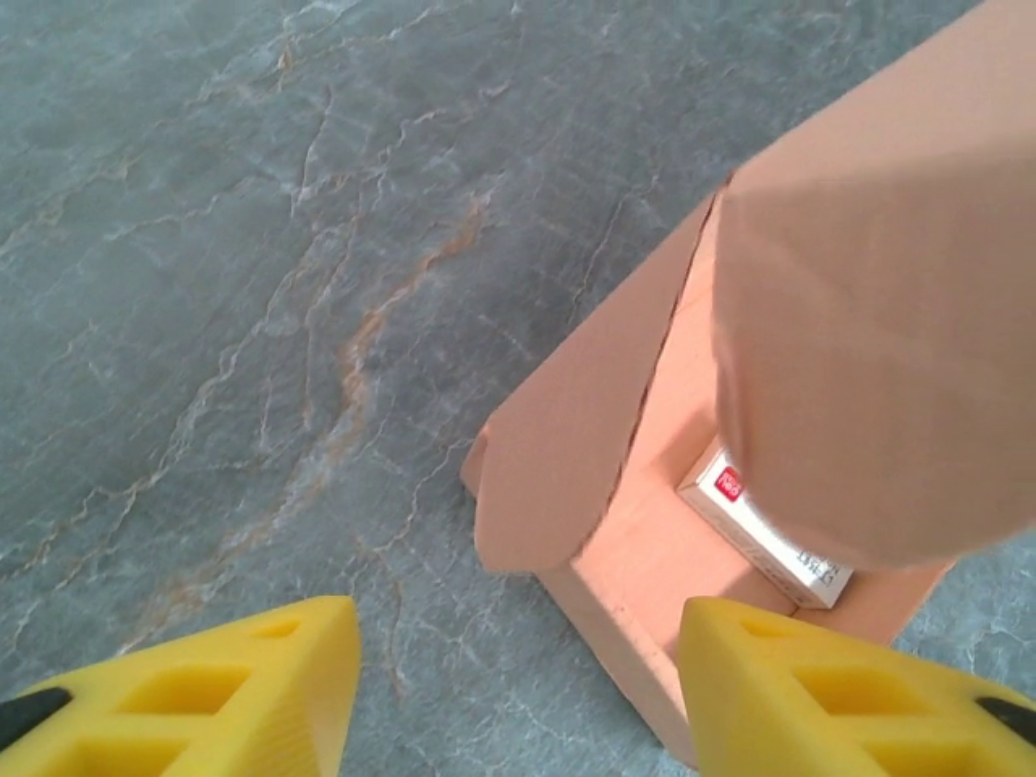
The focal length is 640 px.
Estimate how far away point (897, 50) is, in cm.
30.6
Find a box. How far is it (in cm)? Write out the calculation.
Pixel: (806, 578)
Edges: (695, 465), (836, 600)
Size in pixels = √((836 − 695)² + (600 − 465)²) = 195 px
Real size ≈ 5.8 cm
Distance from the camera = focal length × real size ÷ size in pixels = 640 × 5.8 ÷ 195 = 19.0 cm
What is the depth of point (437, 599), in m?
0.179
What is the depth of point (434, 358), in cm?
20.1
